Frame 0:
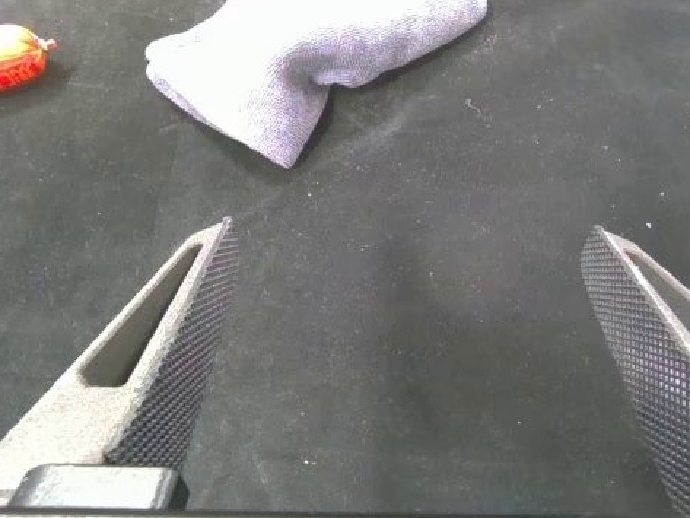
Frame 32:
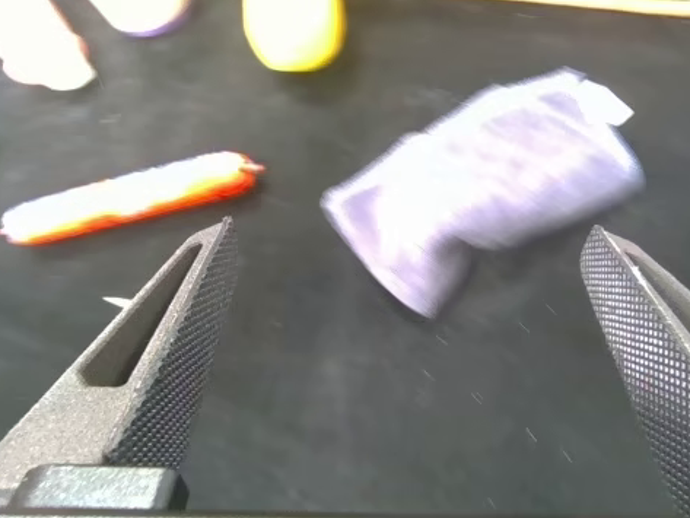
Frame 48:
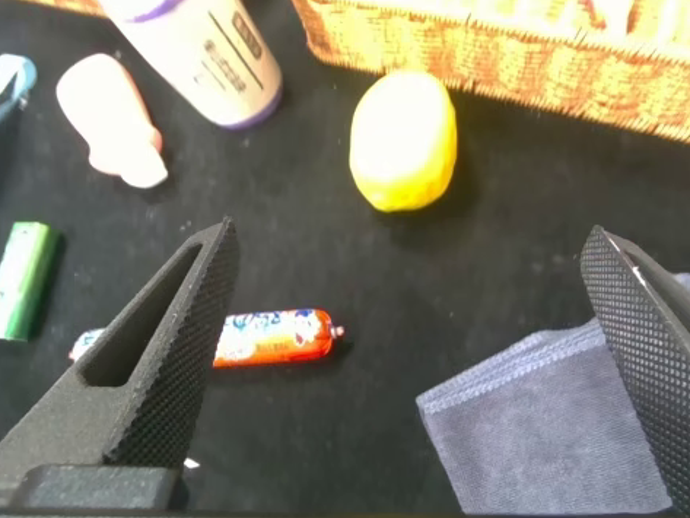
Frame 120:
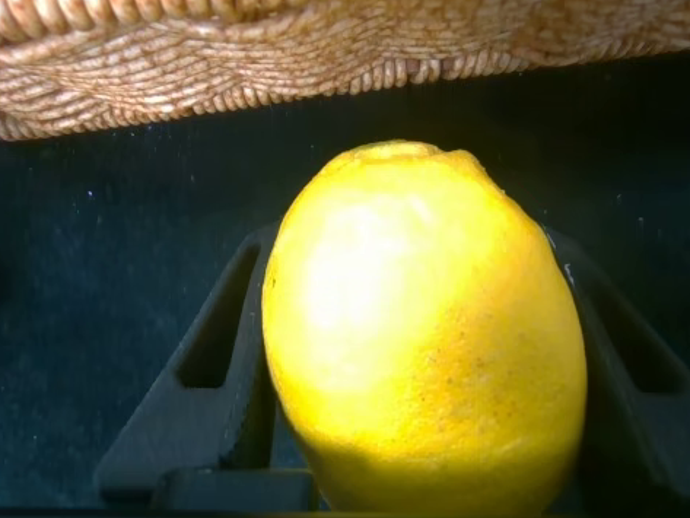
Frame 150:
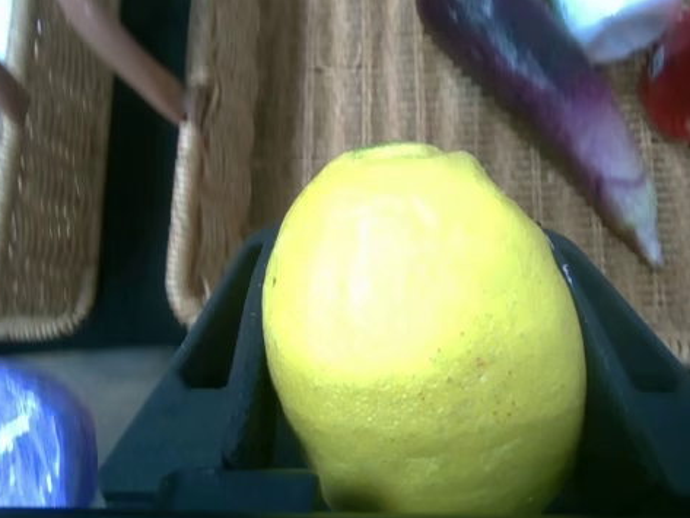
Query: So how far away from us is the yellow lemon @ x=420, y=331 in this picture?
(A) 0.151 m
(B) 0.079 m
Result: (B) 0.079 m
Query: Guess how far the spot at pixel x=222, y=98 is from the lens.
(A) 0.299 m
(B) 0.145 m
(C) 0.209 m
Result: (C) 0.209 m
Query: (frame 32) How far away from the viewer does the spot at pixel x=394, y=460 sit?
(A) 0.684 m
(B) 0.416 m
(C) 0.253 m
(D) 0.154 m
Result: (C) 0.253 m
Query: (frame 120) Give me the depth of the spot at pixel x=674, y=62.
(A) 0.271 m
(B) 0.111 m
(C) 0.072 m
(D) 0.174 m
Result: (B) 0.111 m
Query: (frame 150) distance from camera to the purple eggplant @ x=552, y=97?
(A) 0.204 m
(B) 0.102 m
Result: (A) 0.204 m
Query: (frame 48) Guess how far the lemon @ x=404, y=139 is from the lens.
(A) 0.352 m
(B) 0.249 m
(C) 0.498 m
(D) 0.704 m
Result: (B) 0.249 m
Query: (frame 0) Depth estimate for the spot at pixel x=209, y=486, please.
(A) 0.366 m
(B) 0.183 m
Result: (B) 0.183 m
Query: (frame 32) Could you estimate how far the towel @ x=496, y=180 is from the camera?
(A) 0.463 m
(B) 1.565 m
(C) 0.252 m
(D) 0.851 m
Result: (C) 0.252 m
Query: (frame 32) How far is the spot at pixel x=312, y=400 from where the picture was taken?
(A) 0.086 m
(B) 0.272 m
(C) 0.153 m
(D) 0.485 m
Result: (B) 0.272 m
